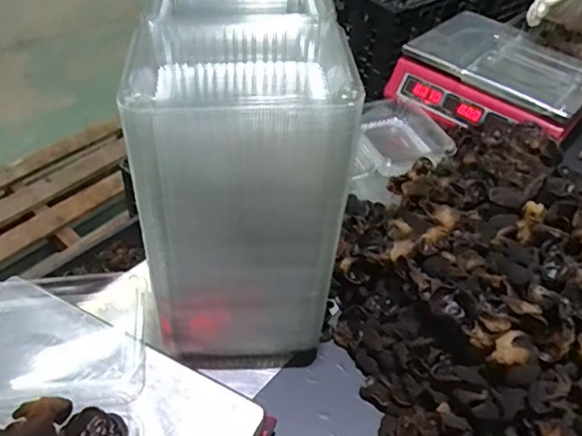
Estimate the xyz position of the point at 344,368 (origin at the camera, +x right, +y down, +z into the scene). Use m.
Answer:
(0.060, 0.170, 0.598)

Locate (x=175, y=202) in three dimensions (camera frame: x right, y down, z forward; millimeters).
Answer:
(-93, -13, 419)

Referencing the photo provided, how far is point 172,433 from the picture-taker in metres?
0.422

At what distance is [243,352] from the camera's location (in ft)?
1.905

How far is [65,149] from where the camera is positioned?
1784 mm

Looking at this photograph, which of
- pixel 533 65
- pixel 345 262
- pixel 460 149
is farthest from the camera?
pixel 533 65

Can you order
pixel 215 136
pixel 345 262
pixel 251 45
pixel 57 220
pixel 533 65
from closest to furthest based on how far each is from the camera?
pixel 215 136 < pixel 251 45 < pixel 345 262 < pixel 533 65 < pixel 57 220

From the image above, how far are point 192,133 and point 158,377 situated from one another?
0.731 ft

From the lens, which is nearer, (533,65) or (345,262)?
(345,262)

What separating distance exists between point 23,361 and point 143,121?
25.1cm

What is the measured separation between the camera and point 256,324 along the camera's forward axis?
0.551 metres

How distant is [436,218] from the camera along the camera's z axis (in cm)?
63.9

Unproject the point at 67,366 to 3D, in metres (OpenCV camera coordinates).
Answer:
(-0.198, 0.131, 0.458)

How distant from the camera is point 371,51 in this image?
119.6cm

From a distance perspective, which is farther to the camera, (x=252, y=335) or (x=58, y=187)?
(x=58, y=187)

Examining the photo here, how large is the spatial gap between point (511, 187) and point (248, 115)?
40.4 centimetres

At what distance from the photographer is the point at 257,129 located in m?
0.369

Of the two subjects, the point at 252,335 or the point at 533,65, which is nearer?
the point at 252,335

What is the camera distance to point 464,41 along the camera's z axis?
0.957m

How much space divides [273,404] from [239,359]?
0.207 feet

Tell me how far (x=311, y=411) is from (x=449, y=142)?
0.478m

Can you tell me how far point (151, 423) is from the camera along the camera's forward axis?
0.424 metres

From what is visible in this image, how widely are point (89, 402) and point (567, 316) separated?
410 mm
